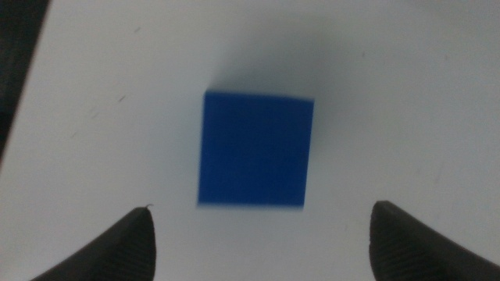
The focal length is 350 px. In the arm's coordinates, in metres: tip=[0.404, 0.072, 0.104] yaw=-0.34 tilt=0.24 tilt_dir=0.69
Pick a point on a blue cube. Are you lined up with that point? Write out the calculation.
Blue cube: at (255, 150)
Going straight down, the gripper lands at: (249, 189)
Gap right in the picture ≈ 0.004 m
Gap up in the picture ≈ 0.017 m
Picture right, in the arm's axes = (cos(yaw), sin(yaw)) = (cos(-0.34), sin(-0.34)) = (0.943, -0.333)
Picture up, in the arm's axes = (-sin(yaw), cos(yaw)) = (0.333, 0.943)
Move = gap right · picture right + gap up · picture up = 0.004 · (0.943, -0.333) + 0.017 · (0.333, 0.943) = (0.009, 0.015) m
Goal = tip + move = (0.404, 0.072) + (0.009, 0.015) = (0.413, 0.087) m
Length of the move = √(0.009² + 0.015²) = 0.017 m
Lined up (within 0.02 m)? 0.017 < 0.02, so yes
